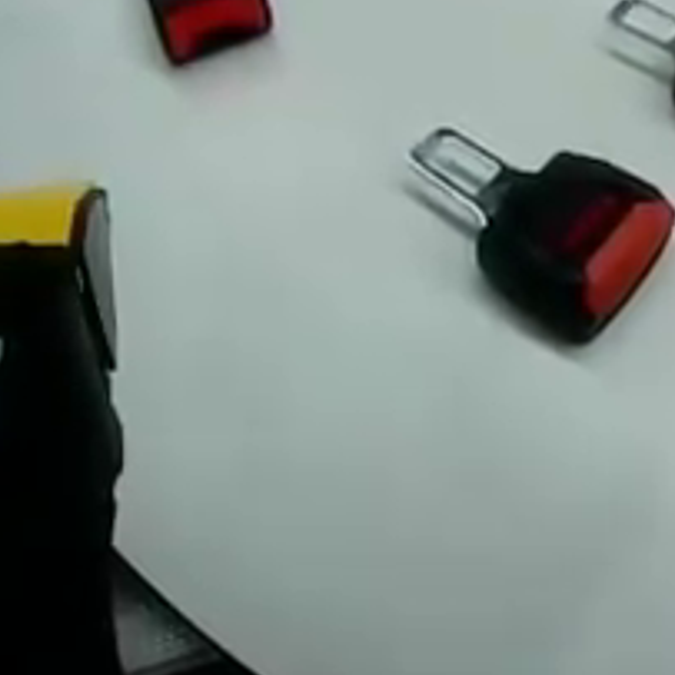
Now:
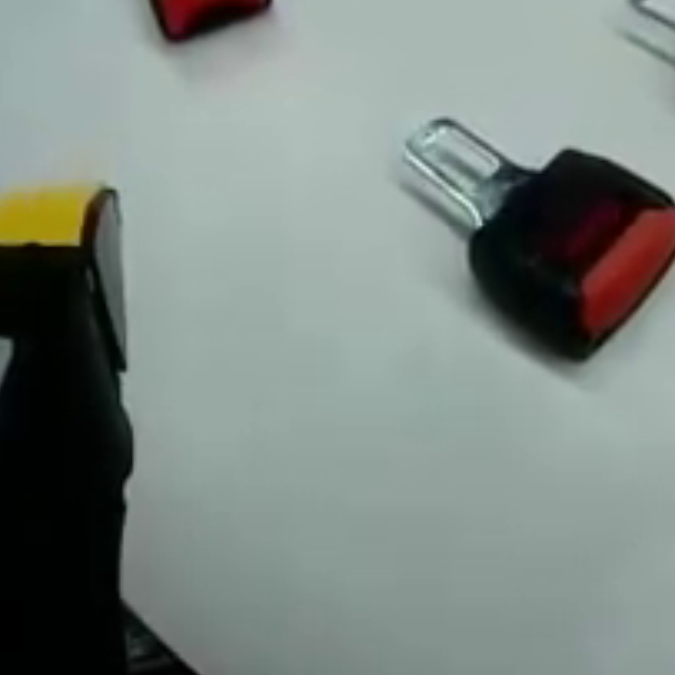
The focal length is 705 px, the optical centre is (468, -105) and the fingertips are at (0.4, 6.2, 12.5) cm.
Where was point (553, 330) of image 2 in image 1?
[558, 315]
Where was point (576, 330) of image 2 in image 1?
[581, 313]
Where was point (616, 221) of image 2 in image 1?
[612, 214]
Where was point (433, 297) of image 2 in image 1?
[439, 292]
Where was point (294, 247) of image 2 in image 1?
[306, 251]
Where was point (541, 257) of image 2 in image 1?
[544, 248]
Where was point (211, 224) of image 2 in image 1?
[217, 234]
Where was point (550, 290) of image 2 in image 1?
[554, 278]
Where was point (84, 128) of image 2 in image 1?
[89, 146]
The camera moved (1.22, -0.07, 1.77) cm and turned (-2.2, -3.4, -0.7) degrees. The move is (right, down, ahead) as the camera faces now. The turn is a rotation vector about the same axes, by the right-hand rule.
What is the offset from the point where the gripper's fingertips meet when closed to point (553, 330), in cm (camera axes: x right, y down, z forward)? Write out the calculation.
Same point in image 1: (558, 315)
Lens distortion: significant, but it mostly cancels in the depth
Without the rotation = (558, 315) rotated by (2.2, 3.4, 0.7) degrees = (594, 284)
Disparity in y = 284 - 330 = -46 px
Pixels from centre = 284 - (-105) = 389 px
Depth = (focal length * move down - pixels from centre * move ahead) / disparity = (705 * (-0.07) - 389 * 1.77) / (-46) = (-49.35 - 688.53) / (-46) = -737.88 / (-46) = 16.0 cm
Right of the camera ~ 2.2 cm
Down from the camera ~ 11.5 cm
From the fingertips = (right, down, depth) - fingertips = (2.2, 11.5, 16.0) - (0.4, 6.2, 12.5) = (1.8, 5.3, 3.5) cm
Between the fingers? no
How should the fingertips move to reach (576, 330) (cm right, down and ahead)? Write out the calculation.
Same point in image 1: (581, 313)
Lens distortion: significant, but it mostly cancels in the depth
Without the rotation = (581, 313) rotated by (2.2, 3.4, 0.7) degrees = (616, 283)
Disparity in y = 283 - 330 = -47 px
Pixels from centre = 283 - (-105) = 388 px
Depth = (focal length * move down - pixels from centre * move ahead) / disparity = (705 * (-0.07) - 388 * 1.77) / (-47) = (-49.35 - 686.76) / (-47) = -736.11 / (-47) = 15.7 cm
Right of the camera ~ 2.8 cm
Down from the camera ~ 11.4 cm
From the fingertips = (right, down, depth) - fingertips = (2.8, 11.4, 15.7) - (0.4, 6.2, 12.5) = (2.4, 5.2, 3.2) cm
Between the fingers? no
